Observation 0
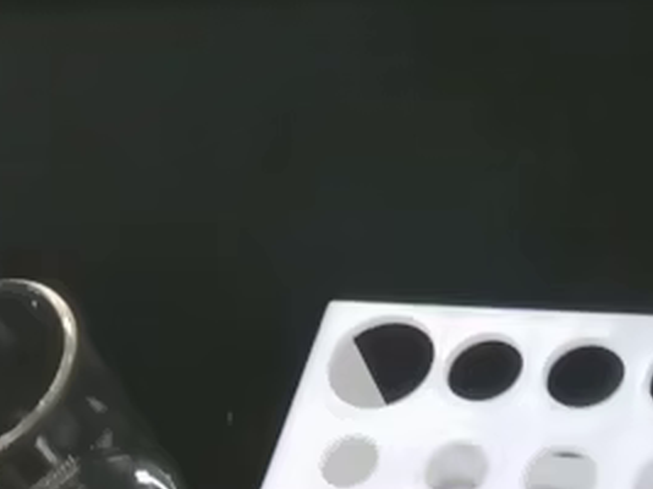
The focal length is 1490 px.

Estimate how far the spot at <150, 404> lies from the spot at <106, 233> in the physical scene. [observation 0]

Just about 3.8 inches.

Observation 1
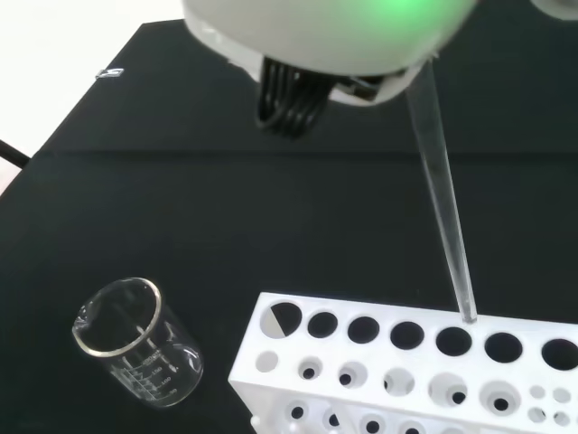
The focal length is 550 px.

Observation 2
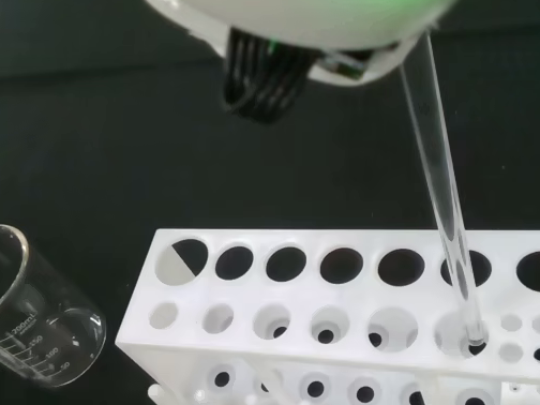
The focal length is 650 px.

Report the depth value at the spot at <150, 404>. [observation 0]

Roughly 22.4 inches from the viewpoint.

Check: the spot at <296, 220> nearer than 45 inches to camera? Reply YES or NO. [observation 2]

YES

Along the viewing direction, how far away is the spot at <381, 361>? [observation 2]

I'd estimate 11.1 inches.

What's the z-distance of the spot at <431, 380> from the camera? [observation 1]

13.3 inches from the camera.

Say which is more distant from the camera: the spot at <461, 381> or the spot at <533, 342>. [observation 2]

The spot at <461, 381>.

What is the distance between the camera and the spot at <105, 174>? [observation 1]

I'd say 28.7 inches.

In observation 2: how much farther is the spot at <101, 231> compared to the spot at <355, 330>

It's 8.7 inches farther away.

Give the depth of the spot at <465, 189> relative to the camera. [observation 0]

The depth is 23.3 inches.

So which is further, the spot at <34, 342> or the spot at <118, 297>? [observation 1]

My answer is the spot at <34, 342>.

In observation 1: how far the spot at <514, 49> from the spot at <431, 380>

Best guess: 20.0 inches.

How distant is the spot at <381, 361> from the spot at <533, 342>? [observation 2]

Straight line: 2.4 inches.

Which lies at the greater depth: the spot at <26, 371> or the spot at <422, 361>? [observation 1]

The spot at <26, 371> lies farther out.

